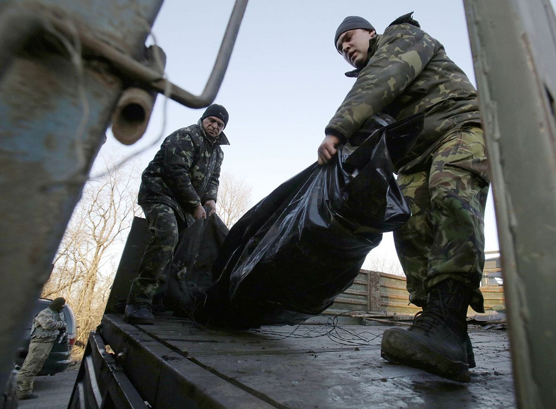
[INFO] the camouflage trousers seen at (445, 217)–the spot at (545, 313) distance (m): 0.947
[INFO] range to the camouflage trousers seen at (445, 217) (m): 1.555
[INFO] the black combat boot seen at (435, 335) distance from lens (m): 1.395
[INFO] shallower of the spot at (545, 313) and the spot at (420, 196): spot at (545, 313)
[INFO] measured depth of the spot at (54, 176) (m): 0.637
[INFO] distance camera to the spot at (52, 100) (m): 0.646
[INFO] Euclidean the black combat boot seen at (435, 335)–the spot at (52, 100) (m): 1.305
